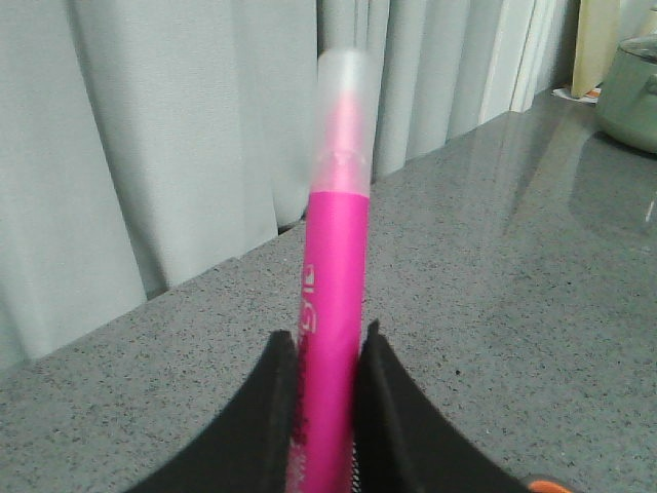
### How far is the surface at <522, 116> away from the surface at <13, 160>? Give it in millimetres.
My estimate is 852 millimetres.

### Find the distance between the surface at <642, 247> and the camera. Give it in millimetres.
548 millimetres from the camera.

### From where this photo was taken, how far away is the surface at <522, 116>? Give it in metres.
About 0.930 metres from the camera.

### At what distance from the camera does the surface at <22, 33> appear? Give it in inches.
Somewhere near 10.5 inches.

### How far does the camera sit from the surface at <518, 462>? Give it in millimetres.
Depth: 306 millimetres.

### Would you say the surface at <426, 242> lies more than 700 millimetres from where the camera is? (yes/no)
no

